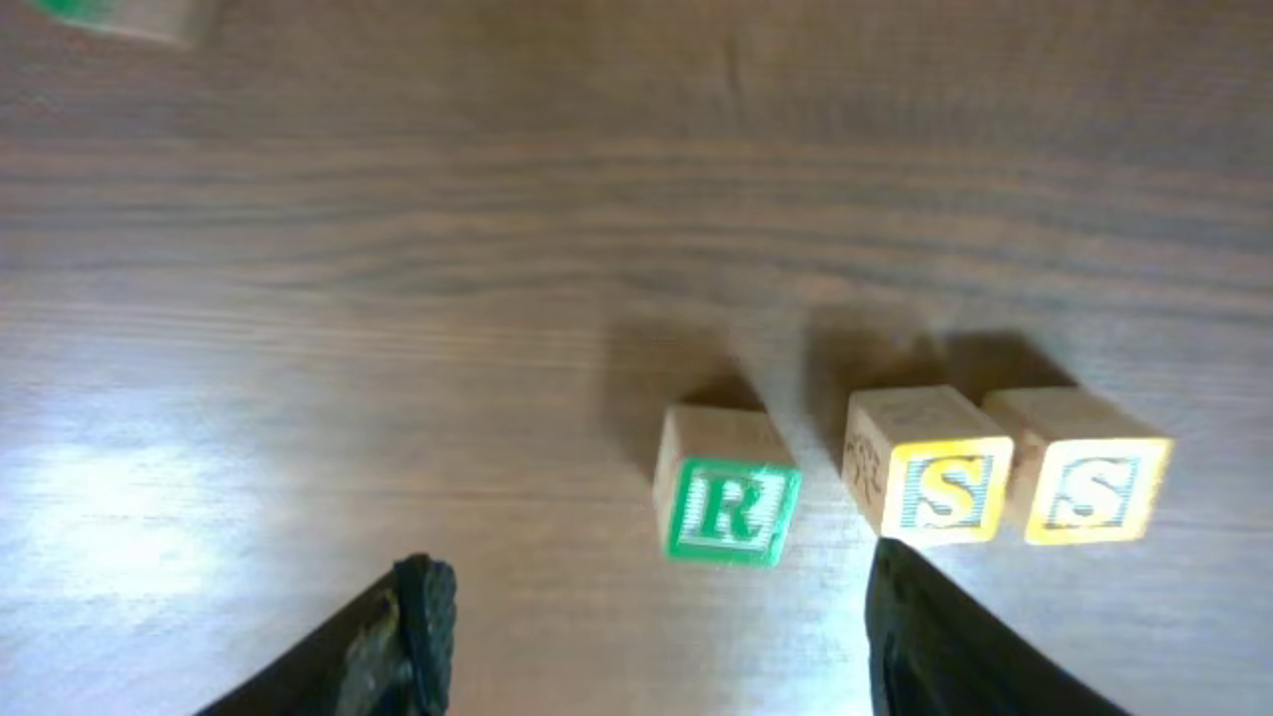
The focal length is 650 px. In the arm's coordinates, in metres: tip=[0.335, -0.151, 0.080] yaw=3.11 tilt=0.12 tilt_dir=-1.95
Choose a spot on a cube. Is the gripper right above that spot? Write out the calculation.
Cube: at (925, 446)
Going straight down, the gripper lands at: (621, 375)
Gap right in the image ≈ 0.073 m
Gap up in the image ≈ -0.007 m
Image right, in the arm's axes = (cos(yaw), sin(yaw)) = (cos(3.11), sin(3.11)) = (-1.000, 0.032)
Image up, in the arm's axes = (-sin(yaw), cos(yaw)) = (-0.032, -1.000)
Move = gap right * image right + gap up * image up = 0.073 * (-1.000, 0.032) + (-0.007) * (-0.032, -1.000) = (-0.073, 0.009) m
New position = tip + move = (0.335, -0.151) + (-0.073, 0.009) = (0.262, -0.142) m
Distance to move = sqrt((-0.073)^2 + 0.009^2) = 0.074 m
Lined up (within 0.02 m)? 0.074 >= 0.02, so no
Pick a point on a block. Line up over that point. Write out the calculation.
Block: at (1094, 456)
Going straight down, the gripper lands at: (621, 375)
Gap right in the image ≈ 0.117 m
Gap up in the image ≈ -0.010 m
Image right, in the arm's axes = (cos(yaw), sin(yaw)) = (cos(3.11), sin(3.11)) = (-1.000, 0.032)
Image up, in the arm's axes = (-sin(yaw), cos(yaw)) = (-0.032, -1.000)
Move = gap right * image right + gap up * image up = 0.117 * (-1.000, 0.032) + (-0.010) * (-0.032, -1.000) = (-0.117, 0.014) m
New position = tip + move = (0.335, -0.151) + (-0.117, 0.014) = (0.218, -0.137) m
Distance to move = sqrt((-0.117)^2 + 0.014^2) = 0.118 m
Lined up to begin with (within 0.02 m)? 0.118 >= 0.02, so no
